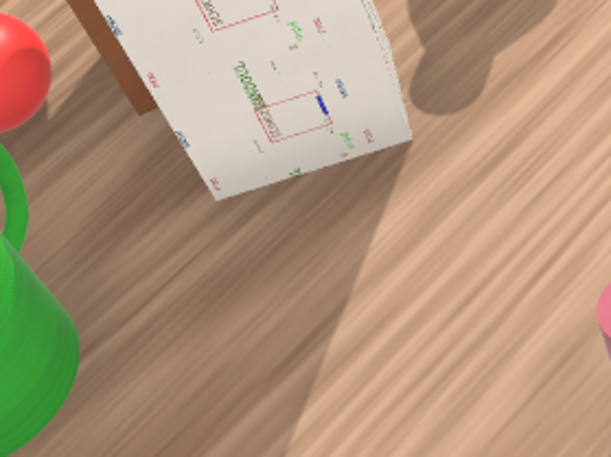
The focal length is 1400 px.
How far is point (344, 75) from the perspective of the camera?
0.579m

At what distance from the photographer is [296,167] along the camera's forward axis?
0.619 meters

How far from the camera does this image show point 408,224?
589mm

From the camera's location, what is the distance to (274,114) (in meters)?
0.592
